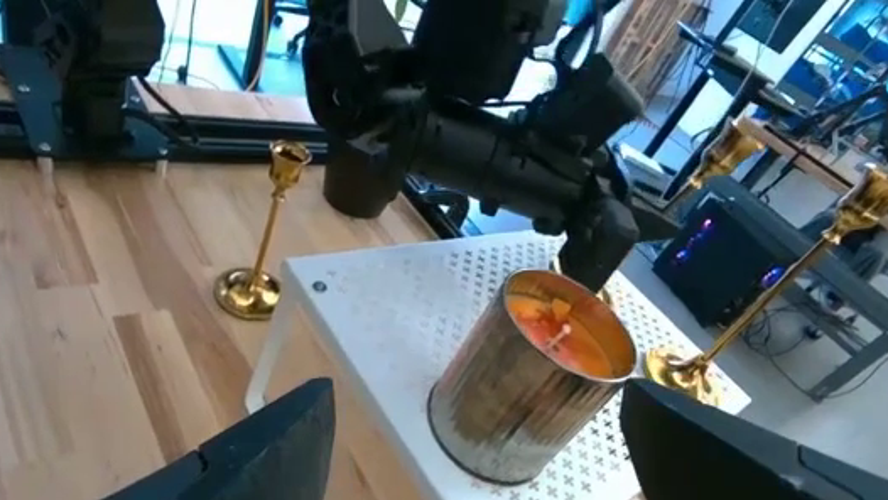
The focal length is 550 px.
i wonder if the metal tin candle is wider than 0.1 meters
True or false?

False.

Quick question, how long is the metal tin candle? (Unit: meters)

Somewhere around 0.117 meters.

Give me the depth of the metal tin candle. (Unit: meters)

0.245 meters or so.

